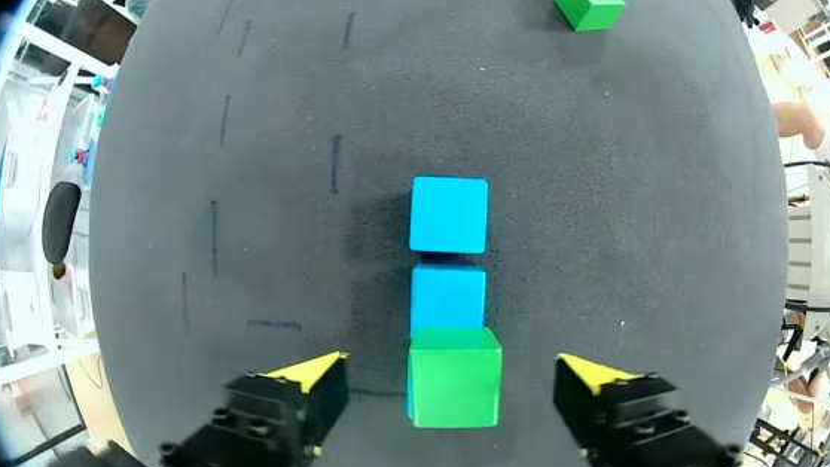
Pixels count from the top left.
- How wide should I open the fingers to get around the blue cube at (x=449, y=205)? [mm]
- 30 millimetres
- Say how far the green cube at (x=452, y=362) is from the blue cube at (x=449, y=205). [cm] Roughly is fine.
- 6 centimetres
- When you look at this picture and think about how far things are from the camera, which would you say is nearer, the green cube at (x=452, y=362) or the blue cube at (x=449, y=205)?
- the green cube
